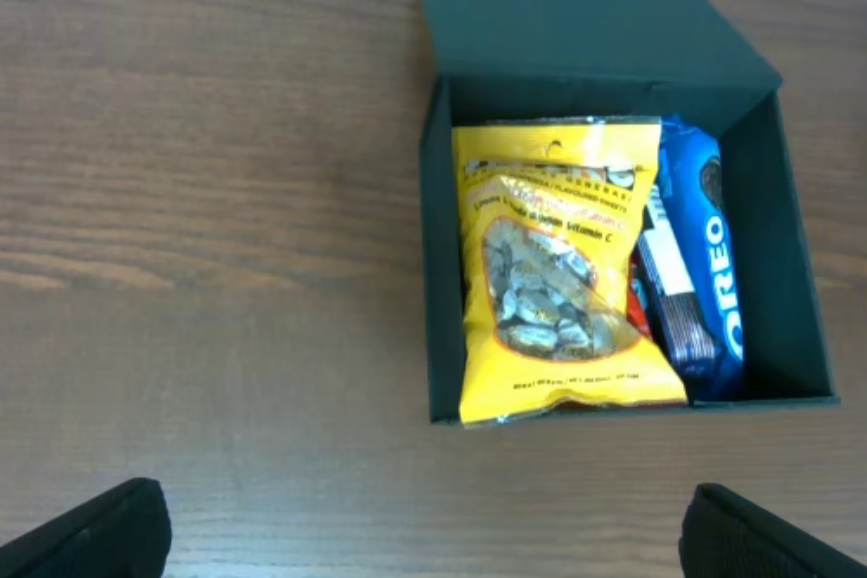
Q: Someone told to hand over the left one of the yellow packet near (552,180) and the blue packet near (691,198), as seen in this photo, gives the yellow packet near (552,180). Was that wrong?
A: no
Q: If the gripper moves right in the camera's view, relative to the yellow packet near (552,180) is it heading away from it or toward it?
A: toward it
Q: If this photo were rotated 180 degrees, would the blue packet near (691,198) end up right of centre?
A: no
